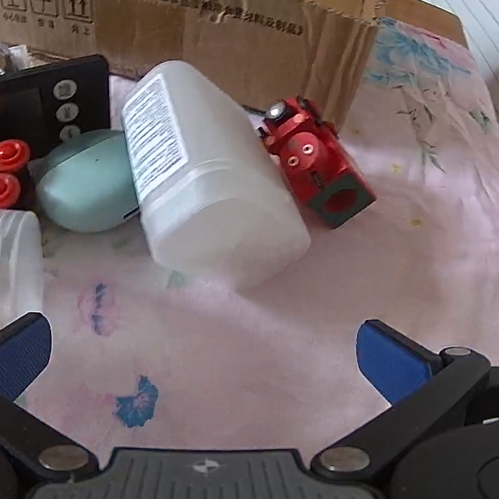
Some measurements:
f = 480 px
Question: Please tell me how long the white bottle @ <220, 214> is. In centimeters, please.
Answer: About 9.9 cm.

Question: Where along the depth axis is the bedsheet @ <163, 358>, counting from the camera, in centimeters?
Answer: About 17.9 cm.

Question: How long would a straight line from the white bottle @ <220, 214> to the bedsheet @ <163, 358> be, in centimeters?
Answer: About 6.4 cm.

